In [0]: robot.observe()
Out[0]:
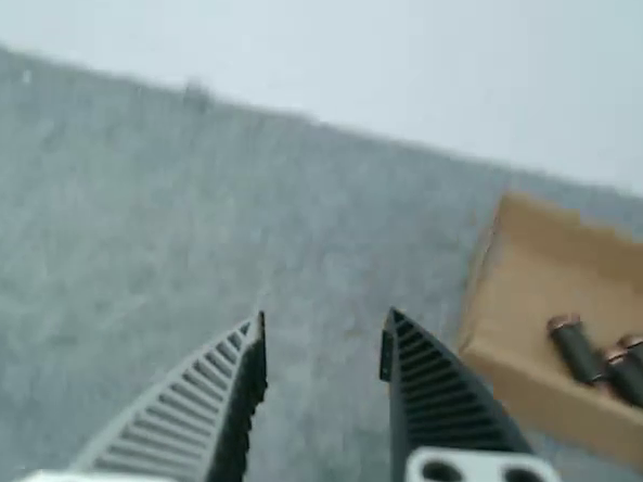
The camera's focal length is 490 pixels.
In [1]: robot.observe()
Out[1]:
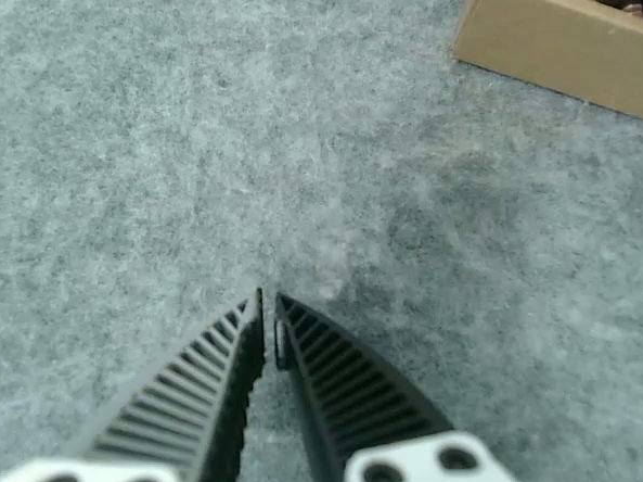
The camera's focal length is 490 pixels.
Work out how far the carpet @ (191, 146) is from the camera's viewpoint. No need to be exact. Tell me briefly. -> Around 16 cm.
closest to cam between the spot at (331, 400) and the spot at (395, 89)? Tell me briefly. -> The spot at (331, 400), I think.
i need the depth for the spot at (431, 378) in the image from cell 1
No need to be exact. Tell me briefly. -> It's roughly 14 cm from the lens.
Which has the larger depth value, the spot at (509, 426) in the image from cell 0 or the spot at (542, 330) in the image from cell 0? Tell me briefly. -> Probably the spot at (542, 330) in the image from cell 0.
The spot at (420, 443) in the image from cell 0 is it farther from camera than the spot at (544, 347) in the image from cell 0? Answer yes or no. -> no
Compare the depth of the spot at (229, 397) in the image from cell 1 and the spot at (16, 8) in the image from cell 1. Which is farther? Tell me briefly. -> The spot at (16, 8) in the image from cell 1 is further.
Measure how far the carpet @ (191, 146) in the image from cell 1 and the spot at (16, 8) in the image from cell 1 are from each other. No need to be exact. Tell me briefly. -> Around 8 cm, point to point.
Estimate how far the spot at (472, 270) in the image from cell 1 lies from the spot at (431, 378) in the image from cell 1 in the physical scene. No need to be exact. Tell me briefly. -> I'd say 3 cm.
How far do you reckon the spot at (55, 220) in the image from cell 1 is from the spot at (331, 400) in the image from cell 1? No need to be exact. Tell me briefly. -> It comes to 10 cm.
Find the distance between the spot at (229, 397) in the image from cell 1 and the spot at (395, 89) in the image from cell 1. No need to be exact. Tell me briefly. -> About 12 cm, straight-line.
